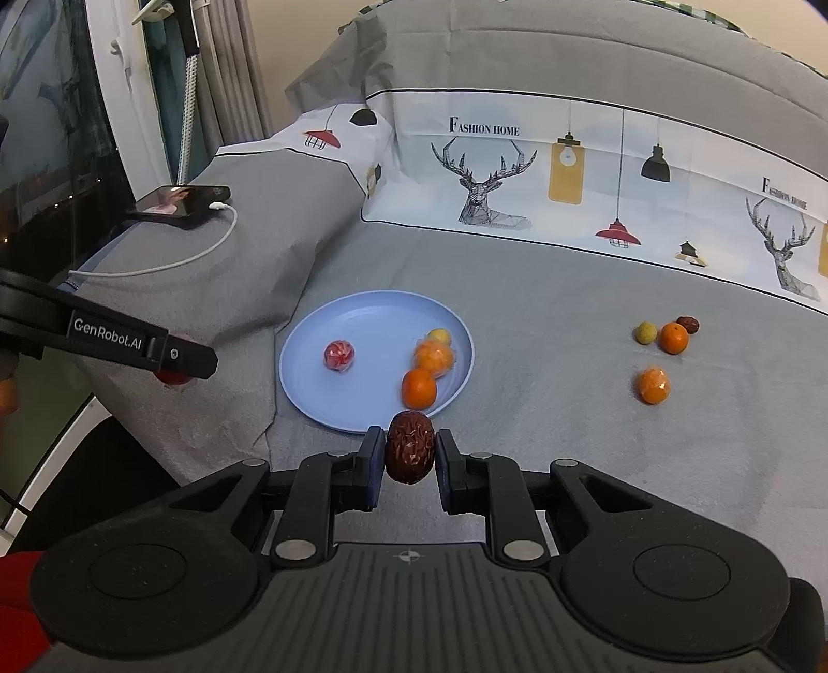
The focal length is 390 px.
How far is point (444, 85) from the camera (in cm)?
59.2
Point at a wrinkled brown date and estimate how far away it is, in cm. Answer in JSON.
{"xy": [409, 447], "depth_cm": 12.6}
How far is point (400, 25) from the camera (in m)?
0.55
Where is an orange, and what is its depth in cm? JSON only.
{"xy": [418, 384], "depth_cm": 35.2}
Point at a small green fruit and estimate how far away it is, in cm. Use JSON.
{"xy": [645, 333], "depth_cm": 39.9}
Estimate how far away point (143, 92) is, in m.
0.69
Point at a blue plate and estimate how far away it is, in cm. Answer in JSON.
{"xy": [383, 323], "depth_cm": 44.9}
